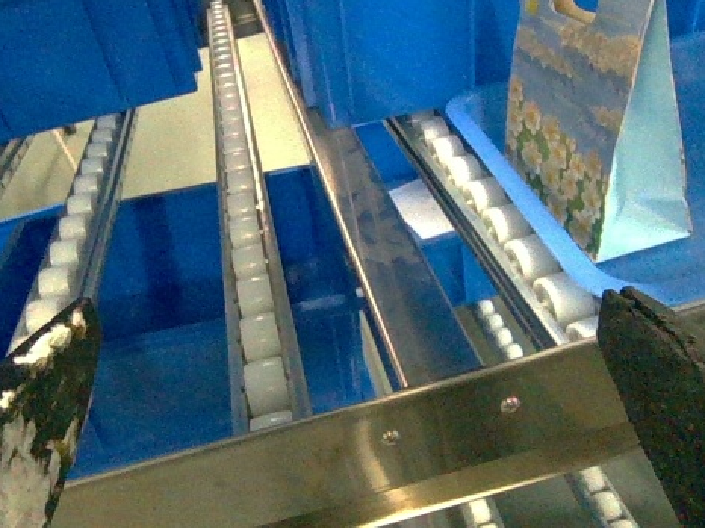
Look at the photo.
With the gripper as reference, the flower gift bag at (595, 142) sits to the right.
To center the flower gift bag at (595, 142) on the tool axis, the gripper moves 0.146 m right and 0.076 m down.
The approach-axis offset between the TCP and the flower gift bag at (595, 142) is 0.211 m.
